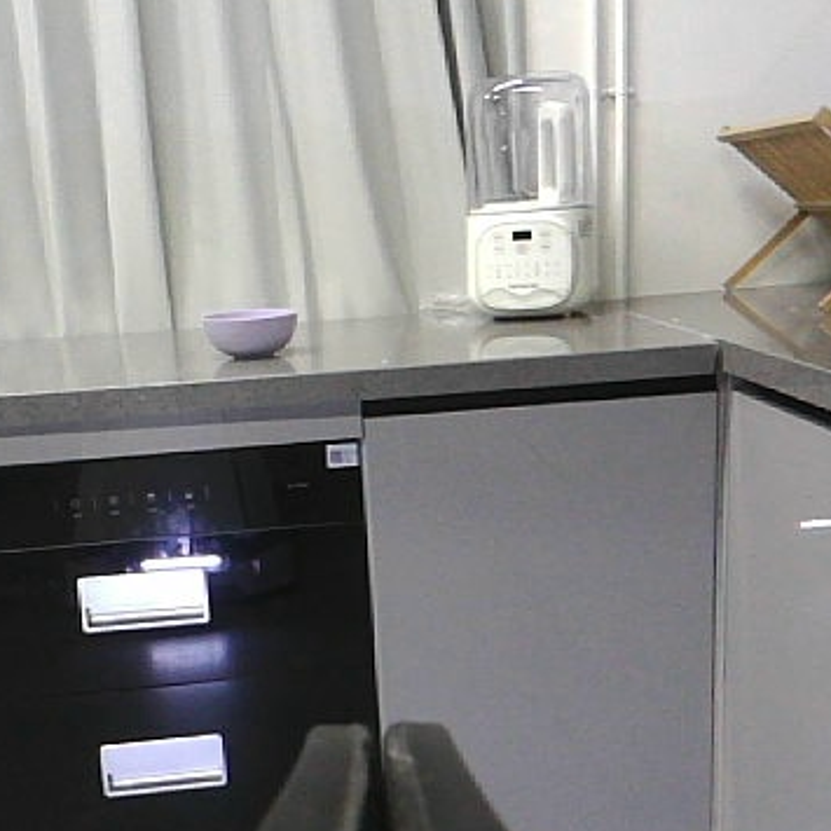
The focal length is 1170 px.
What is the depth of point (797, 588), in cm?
130.9
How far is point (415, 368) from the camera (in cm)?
143.9
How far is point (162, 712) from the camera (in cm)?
155.9
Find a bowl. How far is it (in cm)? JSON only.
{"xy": [249, 333], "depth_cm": 155.1}
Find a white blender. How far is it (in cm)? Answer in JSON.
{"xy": [530, 228], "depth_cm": 177.0}
